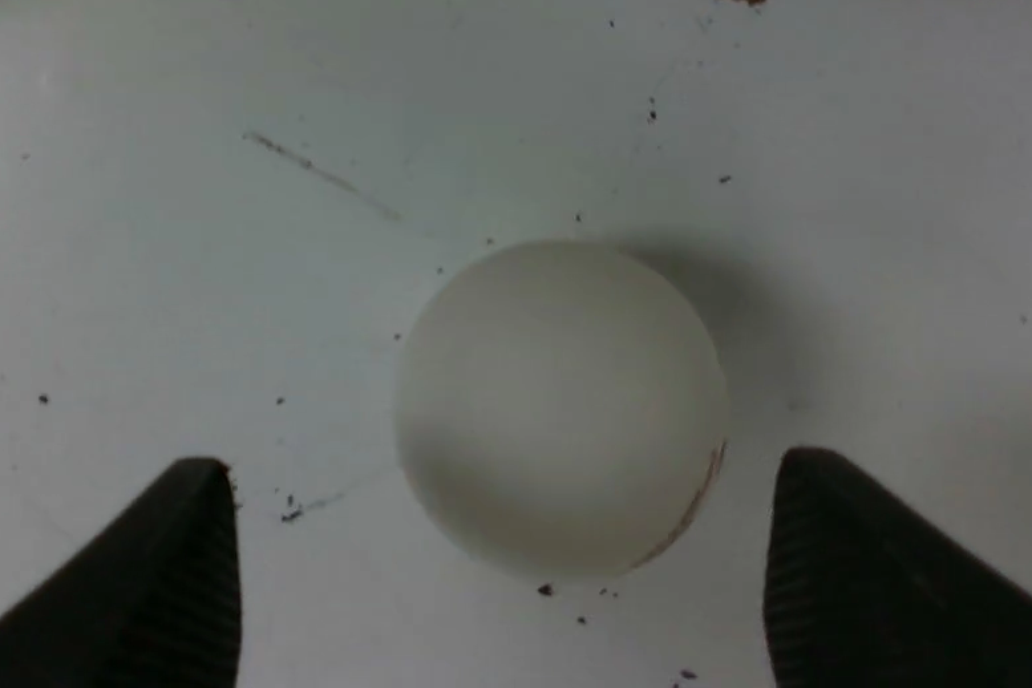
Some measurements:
Input: Across, is the table tennis ball @ <561, 413> bigger than 0.64 in?
A. Yes
B. No
Output: A.
